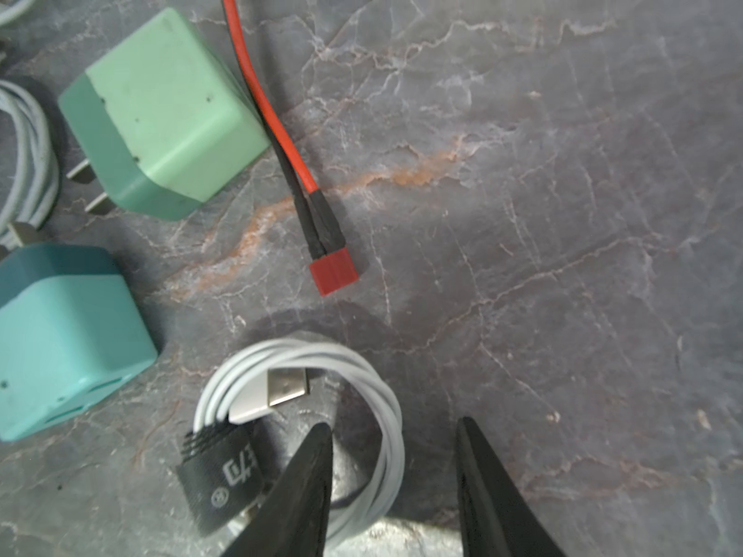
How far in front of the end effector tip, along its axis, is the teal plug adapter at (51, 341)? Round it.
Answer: about 1 cm
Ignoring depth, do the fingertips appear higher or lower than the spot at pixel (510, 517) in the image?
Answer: higher
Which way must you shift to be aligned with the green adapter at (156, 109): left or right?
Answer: left
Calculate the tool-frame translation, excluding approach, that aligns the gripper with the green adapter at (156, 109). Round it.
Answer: left 7 cm, up 9 cm
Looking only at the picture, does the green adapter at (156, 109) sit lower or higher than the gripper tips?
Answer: higher
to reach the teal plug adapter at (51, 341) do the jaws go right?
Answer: no
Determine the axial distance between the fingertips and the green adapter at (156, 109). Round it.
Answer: about 3 cm
